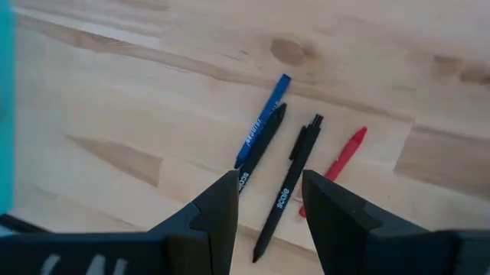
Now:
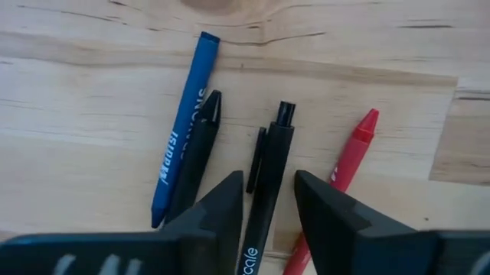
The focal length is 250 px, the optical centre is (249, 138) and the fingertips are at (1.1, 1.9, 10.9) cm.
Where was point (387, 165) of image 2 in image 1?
[369, 158]
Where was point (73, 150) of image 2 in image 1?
[204, 119]
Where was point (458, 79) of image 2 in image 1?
[415, 119]
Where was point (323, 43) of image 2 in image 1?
[344, 87]
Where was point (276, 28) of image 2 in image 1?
[320, 76]
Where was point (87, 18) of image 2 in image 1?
[228, 57]
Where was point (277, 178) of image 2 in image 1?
[306, 154]
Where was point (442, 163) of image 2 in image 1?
[402, 164]
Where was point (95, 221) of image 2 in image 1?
[205, 158]
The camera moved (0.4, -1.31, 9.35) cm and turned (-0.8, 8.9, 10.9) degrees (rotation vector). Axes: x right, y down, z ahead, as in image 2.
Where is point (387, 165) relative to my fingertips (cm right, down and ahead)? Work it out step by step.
In image 1: (369, 158)
Lens distortion: small
Without the rotation = (369, 158) rotated by (0.8, -8.9, -10.9) degrees = (326, 135)
Shift in x = 326 - 387 = -61 px
Pixels from centre = 326 - 249 = 77 px
Depth = (focal length * move right - pixels from centre * move ahead) / shift = (250 * 0.4 - 77 * 9.35) / (-61) = (100 - 719.95) / (-61) = -619.95 / (-61) = 10.2 cm
Right of the camera = (x - centre x) * depth / focal length = (387 - 249) * 10.2 / 250 = 5.6 cm
Down from the camera = (y - centre y) * depth / focal length = (165 - 138) * 10.2 / 250 = 1.1 cm
From the fingertips = (right, down, depth) - fingertips = (5.6, 1.1, 10.2) - (1.1, 1.9, 10.9) = (4.5, -0.8, -0.7) cm
Between the fingers? maybe
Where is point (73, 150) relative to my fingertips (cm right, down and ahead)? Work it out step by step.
In image 1: (204, 119)
Lens distortion: small
Without the rotation = (204, 119) rotated by (0.8, -8.9, -10.9) degrees = (159, 128)
Shift in x = 159 - 73 = 86 px
Pixels from centre = 159 - 249 = -90 px
Depth = (focal length * move right - pixels from centre * move ahead) / shift = (250 * 0.4 - (-90) * 9.35) / 86 = (100 - (-841.5)) / 86 = 941.5 / 86 = 10.9 cm
Right of the camera = (x - centre x) * depth / focal length = (73 - 249) * 10.9 / 250 = -7.7 cm
Down from the camera = (y - centre y) * depth / focal length = (150 - 138) * 10.9 / 250 = 0.5 cm
From the fingertips = (right, down, depth) - fingertips = (-7.7, 0.5, 10.9) - (1.1, 1.9, 10.9) = (-8.8, -1.4, 0.0) cm
Between the fingers? no
